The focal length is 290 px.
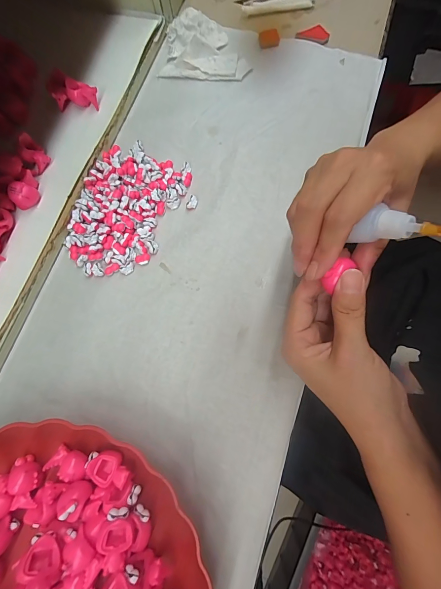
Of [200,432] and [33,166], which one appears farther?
[33,166]

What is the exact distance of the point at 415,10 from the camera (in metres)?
0.478

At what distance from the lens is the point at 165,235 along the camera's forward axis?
0.298 m

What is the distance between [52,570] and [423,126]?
0.414 metres

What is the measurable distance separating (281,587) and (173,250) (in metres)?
0.978

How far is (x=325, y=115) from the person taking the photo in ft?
1.042

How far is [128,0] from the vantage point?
0.337m

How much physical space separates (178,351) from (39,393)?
13.4cm

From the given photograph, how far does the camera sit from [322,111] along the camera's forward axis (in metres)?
0.320

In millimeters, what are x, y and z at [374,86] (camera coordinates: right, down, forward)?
(173, -233, 328)

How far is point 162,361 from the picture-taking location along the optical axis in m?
0.265

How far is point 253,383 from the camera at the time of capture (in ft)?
0.828

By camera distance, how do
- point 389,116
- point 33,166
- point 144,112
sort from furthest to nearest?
point 389,116
point 144,112
point 33,166

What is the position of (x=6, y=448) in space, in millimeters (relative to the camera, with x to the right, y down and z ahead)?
(-174, 126, 238)

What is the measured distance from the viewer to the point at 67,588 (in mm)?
207

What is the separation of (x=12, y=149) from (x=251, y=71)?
0.902 feet

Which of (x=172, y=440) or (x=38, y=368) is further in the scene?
(x=38, y=368)

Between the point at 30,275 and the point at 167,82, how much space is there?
0.268 metres

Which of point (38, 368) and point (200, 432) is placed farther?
point (38, 368)

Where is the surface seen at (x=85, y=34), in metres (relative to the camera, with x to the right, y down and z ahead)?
(-0.174, -0.334, 0.375)

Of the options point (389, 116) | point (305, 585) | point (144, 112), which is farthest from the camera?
point (305, 585)

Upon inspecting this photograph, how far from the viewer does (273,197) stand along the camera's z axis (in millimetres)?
296

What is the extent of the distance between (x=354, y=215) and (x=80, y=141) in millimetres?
299
